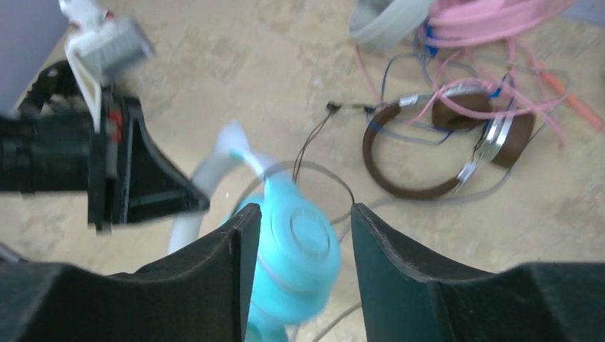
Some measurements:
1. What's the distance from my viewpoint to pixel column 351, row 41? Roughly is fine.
53 centimetres
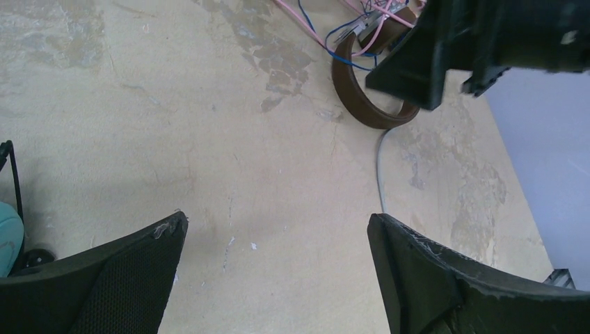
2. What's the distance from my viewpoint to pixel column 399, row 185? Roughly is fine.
41 centimetres
